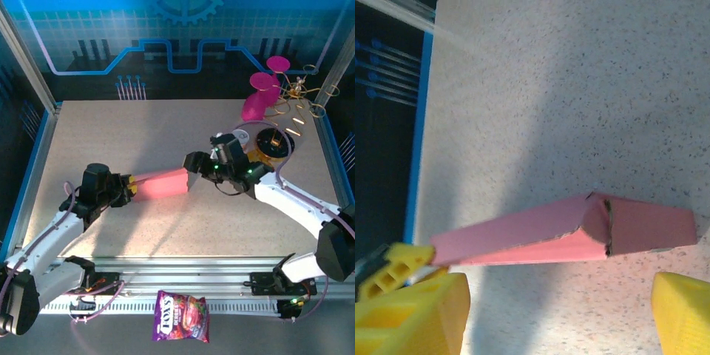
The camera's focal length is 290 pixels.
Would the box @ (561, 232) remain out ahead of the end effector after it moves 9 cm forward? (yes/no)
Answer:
no
